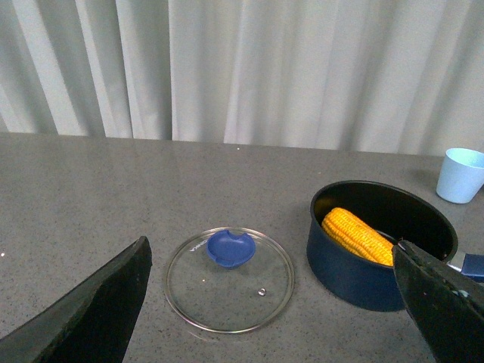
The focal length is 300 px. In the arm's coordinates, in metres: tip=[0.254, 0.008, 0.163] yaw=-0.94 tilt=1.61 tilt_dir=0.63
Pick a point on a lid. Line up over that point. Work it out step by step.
Lid: pixel (228, 280)
Where the gripper would land: below the image
Gap right in the image ≈ -0.017 m
Gap up in the image ≈ 0.208 m
Image right, in the arm's axes = (cos(yaw), sin(yaw)) = (cos(-0.94), sin(-0.94)) = (0.590, -0.808)
Image up, in the arm's axes = (-sin(yaw), cos(yaw)) = (0.808, 0.590)
Move = gap right × image right + gap up × image up = -0.017 × (0.590, -0.808) + 0.208 × (0.808, 0.590) = (0.158, 0.136) m
New position = tip + move = (0.254, 0.008) + (0.158, 0.136) = (0.412, 0.144) m
Distance to move = √(0.158² + 0.136²) = 0.208 m
Lined up before moving (within 0.02 m)? 0.208 ≥ 0.02, so no
